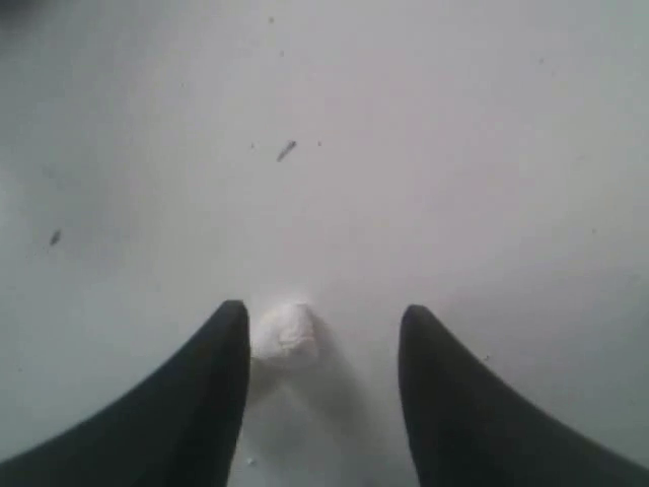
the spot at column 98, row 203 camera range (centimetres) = 14.4
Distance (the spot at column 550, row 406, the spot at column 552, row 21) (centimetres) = 9.8
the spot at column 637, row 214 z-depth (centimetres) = 12.5
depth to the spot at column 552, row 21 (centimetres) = 12.9
